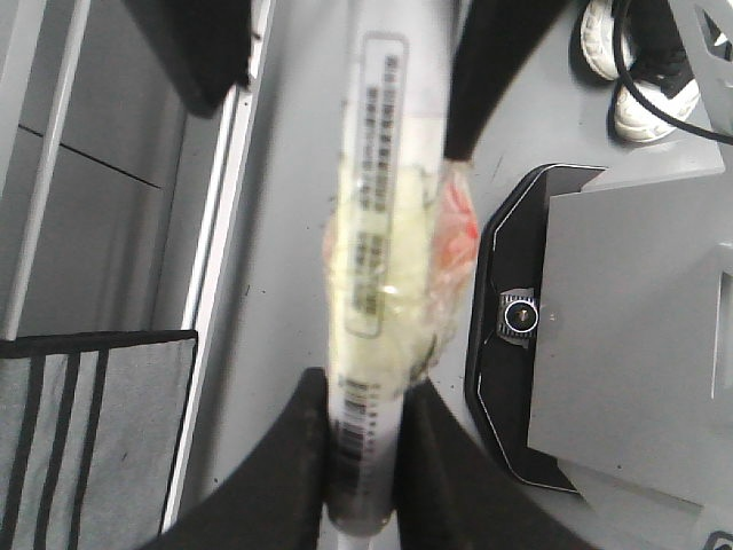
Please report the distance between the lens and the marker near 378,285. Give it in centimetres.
About 9 centimetres from the camera.

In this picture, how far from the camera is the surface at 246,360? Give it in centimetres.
Looks like 105 centimetres.

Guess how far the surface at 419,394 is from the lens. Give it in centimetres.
It's 10 centimetres away.

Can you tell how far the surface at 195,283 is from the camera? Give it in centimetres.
64 centimetres, roughly.

